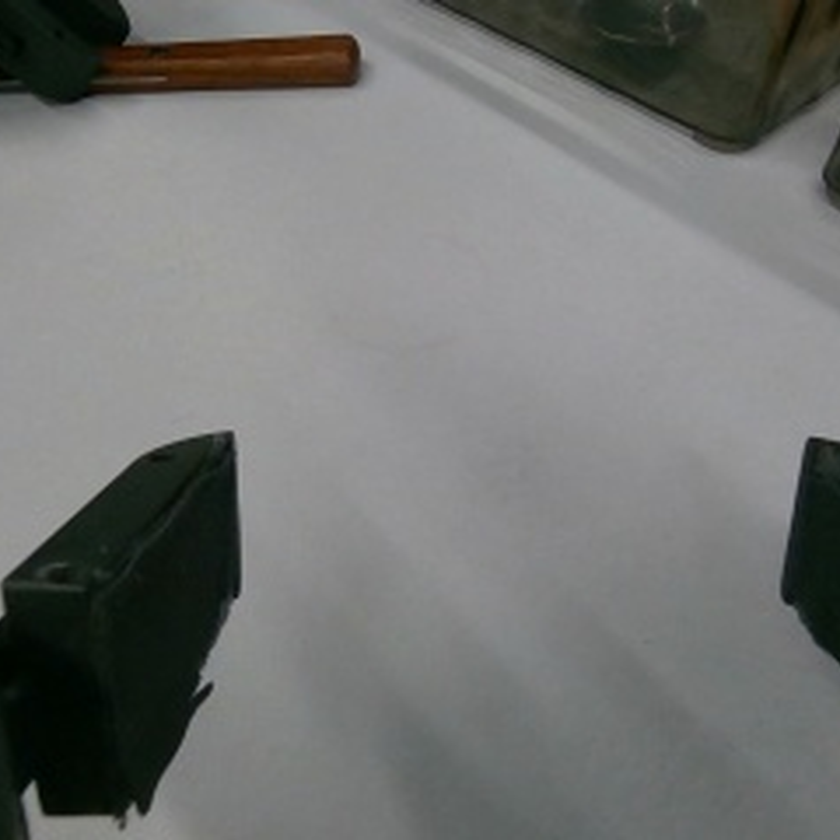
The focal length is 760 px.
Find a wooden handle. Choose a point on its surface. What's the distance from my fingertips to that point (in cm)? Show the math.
Where the fingertips would meet: pixel (496, 478), depth ≈ 11.2 cm
Wooden handle: pixel (316, 61), depth ≈ 23.0 cm
Forward = object depth - fingertip depth = 23.0 - 11.2 = 11.8 cm
Right of the fingertips ≈ -4.5 cm
Down from the fingertips ≈ -11.8 cm
Distance = √(forward² + right² + down²) = √(11.8² + (-4.5)² + (-11.8)²) = 17.3 cm
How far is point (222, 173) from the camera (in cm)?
21.0
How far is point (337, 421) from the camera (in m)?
0.16
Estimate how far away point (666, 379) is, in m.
0.16
